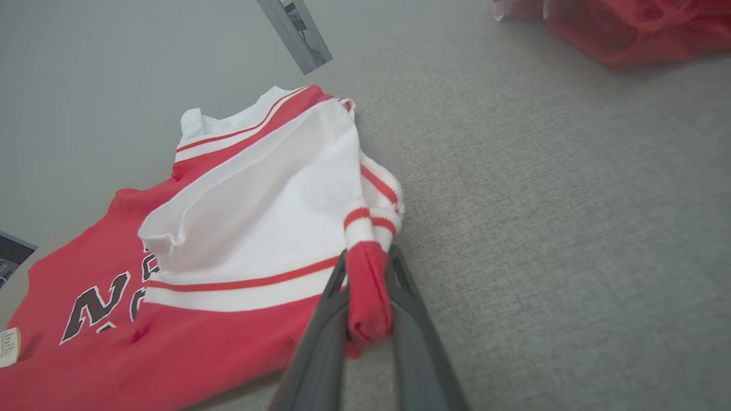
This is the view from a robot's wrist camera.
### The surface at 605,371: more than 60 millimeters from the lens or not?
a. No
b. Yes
b

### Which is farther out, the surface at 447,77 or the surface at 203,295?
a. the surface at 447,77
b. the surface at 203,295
a

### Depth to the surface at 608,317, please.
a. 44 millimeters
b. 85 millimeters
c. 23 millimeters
b

